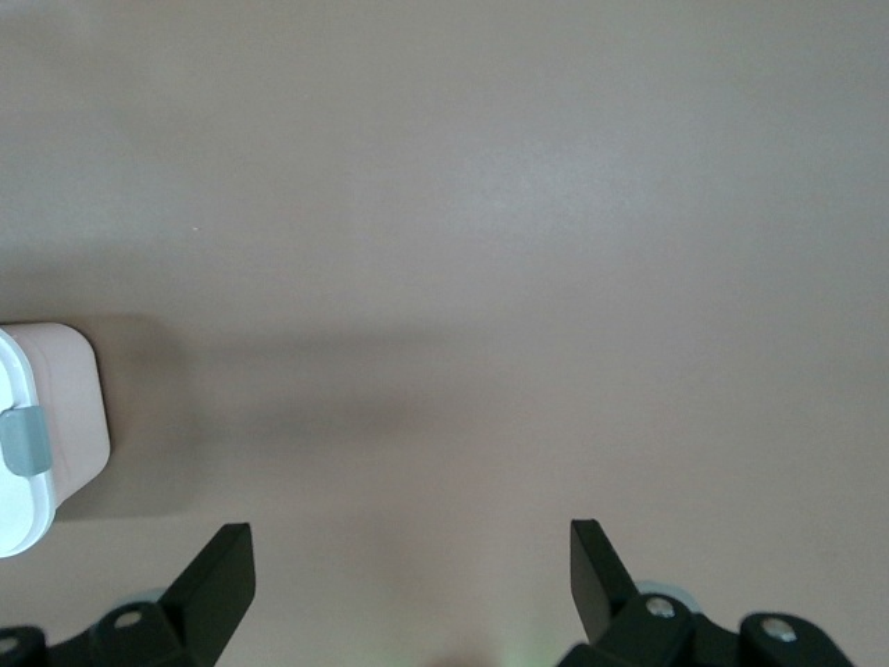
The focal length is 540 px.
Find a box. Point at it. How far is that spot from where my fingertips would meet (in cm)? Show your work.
Where the fingertips would meet: at (412, 531), depth ≈ 16.4 cm
Box: at (50, 418), depth ≈ 53.2 cm
Ahead = object depth − fingertip depth = 53.2 − 16.4 = 36.8 cm
Right of the fingertips ≈ -38.6 cm
Down from the fingertips ≈ 2.3 cm
Straight-line distance = √(ahead² + right² + down²) = √(36.8² + (-38.6)² + 2.3²) = 53.4 cm
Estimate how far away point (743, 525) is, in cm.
65.8
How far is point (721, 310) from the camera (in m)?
0.614
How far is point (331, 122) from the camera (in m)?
0.591
